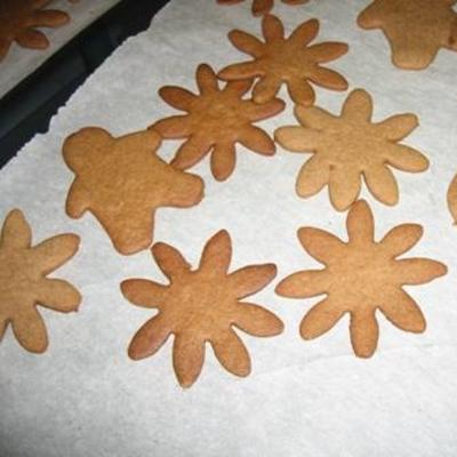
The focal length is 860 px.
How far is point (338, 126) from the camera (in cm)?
47.9
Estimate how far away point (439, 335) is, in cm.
42.1
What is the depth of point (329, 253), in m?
0.439
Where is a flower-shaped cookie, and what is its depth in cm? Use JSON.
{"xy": [360, 280], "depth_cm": 42.8}
